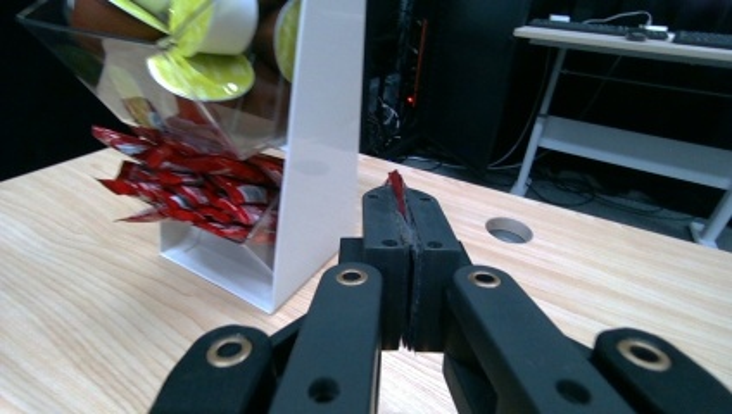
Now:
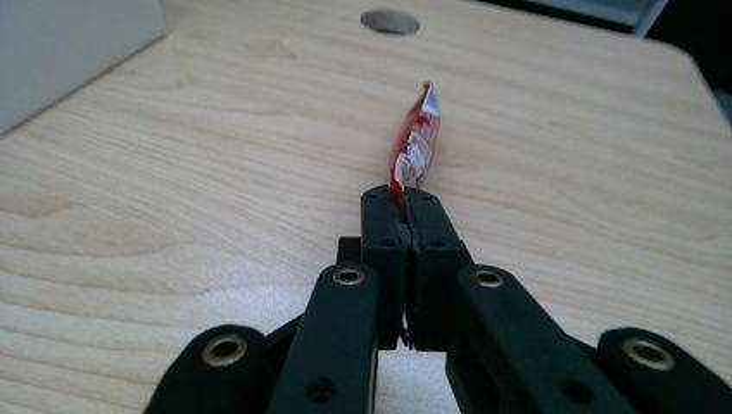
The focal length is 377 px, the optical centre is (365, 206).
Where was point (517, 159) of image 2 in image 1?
hidden
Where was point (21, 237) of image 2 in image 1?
hidden
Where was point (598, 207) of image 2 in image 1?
out of view
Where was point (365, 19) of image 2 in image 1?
[488, 226]
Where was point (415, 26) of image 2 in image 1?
[528, 233]
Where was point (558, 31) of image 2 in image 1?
[651, 242]
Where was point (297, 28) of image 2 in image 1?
hidden
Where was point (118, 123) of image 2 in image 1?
hidden
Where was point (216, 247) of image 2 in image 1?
out of view
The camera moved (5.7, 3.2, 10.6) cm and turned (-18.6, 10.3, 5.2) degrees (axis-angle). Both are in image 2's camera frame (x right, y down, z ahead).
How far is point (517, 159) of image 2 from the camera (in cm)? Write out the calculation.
Same point in image 1: hidden, so can't triangulate
Depth by eye ≈ 21.0 cm
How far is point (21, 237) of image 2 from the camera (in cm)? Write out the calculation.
Same point in image 1: hidden, so can't triangulate
Depth by eye ≈ 14.9 cm
